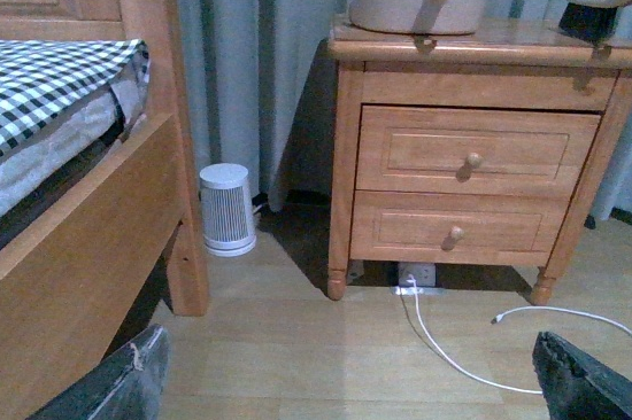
How far does the arm still need to advance before the fingertips are even with the black-and-white checked cover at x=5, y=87 (millimetres)? Roughly is fine. Answer: 341 millimeters
Camera view: the black-and-white checked cover left or right of the gripper? Answer: left
